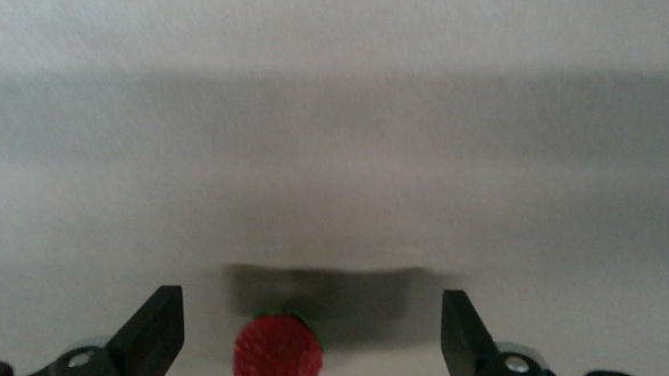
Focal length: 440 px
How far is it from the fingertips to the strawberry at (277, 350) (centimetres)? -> 1.9cm.
